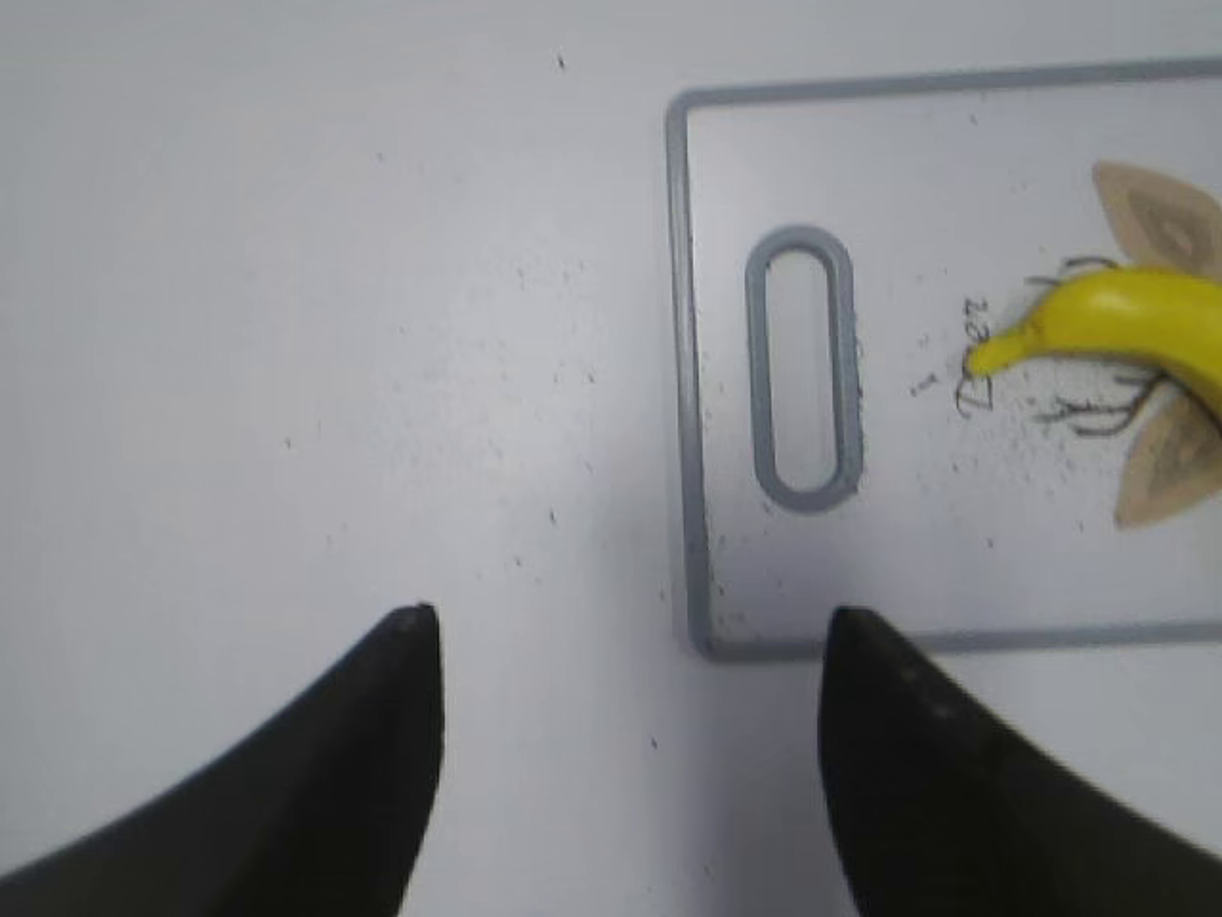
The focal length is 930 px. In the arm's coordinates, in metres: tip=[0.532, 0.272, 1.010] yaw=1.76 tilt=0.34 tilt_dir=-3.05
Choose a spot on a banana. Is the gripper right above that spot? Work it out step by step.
Banana: pixel (1156, 316)
Spot straight below the gripper: (602, 504)
Error right in the image ≈ 0.188 m
Error up in the image ≈ 0.070 m
Image right, in the arm's axes = (cos(yaw), sin(yaw)) = (cos(1.76), sin(1.76)) = (-0.188, 0.982)
Image up, in the arm's axes = (-sin(yaw), cos(yaw)) = (-0.982, -0.188)
Move = error right × image right + error up × image up = 0.188 × (-0.188, 0.982) + 0.070 × (-0.982, -0.188) = (-0.104, 0.171) m
New position = tip + move = (0.532, 0.272) + (-0.104, 0.171) = (0.428, 0.443) m
Distance to move = √((-0.104)² + 0.171²) = 0.200 m
Lined up (within 0.02 m)? 0.200 ≥ 0.02, so no
